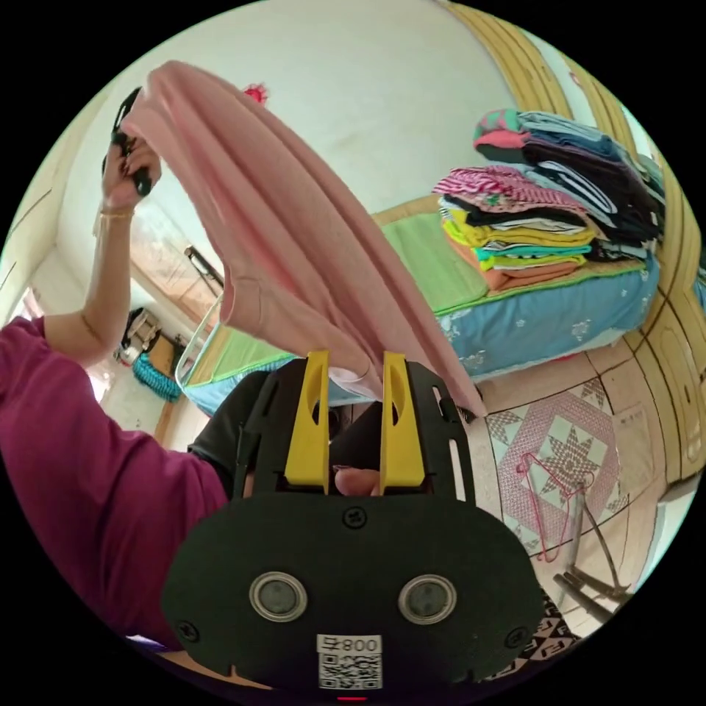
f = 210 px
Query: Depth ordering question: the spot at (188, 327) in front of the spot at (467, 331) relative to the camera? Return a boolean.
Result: False
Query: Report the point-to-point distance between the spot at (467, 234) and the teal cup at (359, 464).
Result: Not in frame
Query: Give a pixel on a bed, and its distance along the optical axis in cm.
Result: (419, 257), 84.3 cm
